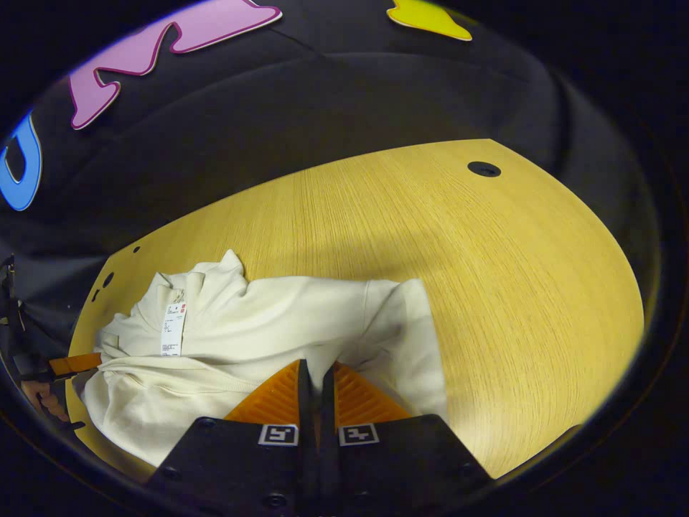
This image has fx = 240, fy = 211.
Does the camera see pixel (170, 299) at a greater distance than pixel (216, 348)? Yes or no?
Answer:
Yes
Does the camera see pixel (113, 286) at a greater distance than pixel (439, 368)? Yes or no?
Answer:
Yes
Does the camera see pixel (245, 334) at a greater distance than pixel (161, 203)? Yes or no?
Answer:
No
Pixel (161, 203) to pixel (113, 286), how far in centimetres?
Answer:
Roughly 25.6 centimeters
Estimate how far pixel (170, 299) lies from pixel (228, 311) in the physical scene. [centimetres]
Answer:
Roughly 11.8 centimeters
